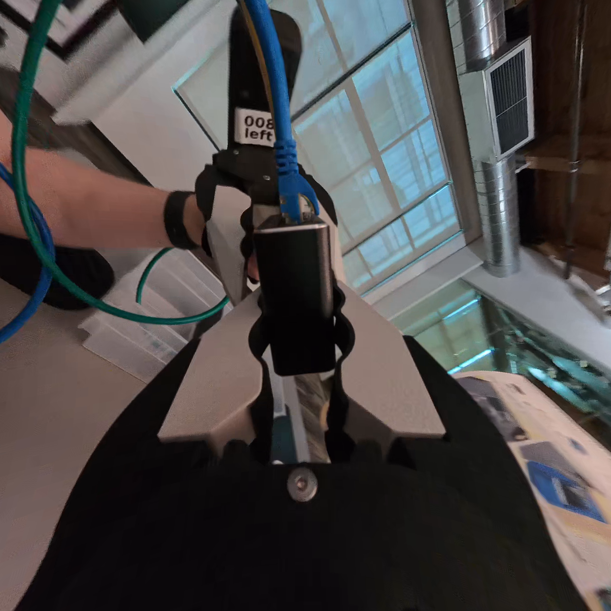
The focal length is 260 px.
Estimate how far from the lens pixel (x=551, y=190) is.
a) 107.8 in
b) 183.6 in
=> a
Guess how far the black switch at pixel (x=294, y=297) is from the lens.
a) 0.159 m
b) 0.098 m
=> b
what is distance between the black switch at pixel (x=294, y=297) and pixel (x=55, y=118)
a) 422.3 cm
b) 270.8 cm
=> b
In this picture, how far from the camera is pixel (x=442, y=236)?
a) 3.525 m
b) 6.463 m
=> a
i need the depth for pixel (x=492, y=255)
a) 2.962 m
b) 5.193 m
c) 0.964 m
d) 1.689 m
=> a
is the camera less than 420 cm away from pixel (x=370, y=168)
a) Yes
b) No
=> a
